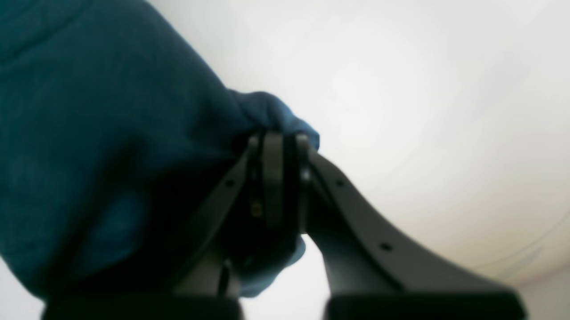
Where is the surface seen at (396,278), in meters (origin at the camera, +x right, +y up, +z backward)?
(0.022, -0.023, -0.048)

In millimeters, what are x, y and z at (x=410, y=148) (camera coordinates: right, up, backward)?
(154, 15, -298)

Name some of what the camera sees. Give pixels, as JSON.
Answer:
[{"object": "T-shirt", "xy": [88, 134]}]

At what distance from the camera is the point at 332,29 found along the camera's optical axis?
23.4 centimetres

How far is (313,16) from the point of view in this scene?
0.226 meters

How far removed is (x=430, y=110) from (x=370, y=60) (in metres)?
0.095

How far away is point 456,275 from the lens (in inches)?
1.96

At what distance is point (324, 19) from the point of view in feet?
0.746

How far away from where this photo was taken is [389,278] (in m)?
0.049

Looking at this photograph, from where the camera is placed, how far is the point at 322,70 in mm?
250

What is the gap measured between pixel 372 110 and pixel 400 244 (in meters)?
0.240

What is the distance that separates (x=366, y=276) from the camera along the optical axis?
58 millimetres

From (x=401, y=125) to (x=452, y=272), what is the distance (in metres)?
0.261

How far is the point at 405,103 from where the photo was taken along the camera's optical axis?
271 millimetres
